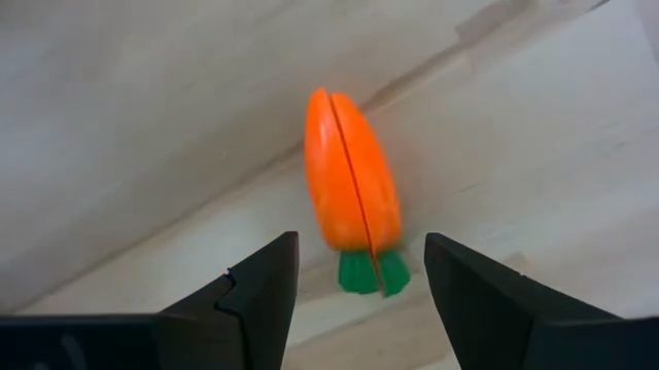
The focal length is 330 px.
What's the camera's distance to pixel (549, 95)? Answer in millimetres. Approximately 175 millimetres.
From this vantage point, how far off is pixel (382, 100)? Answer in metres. Somewhere near 0.184 metres.
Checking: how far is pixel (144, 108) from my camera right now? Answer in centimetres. Somewhere near 20.0 centimetres.
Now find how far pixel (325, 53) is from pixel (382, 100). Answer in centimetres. Around 4.0 centimetres.
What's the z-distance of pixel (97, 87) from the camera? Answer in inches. 7.9 inches.
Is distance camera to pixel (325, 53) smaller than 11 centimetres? nope
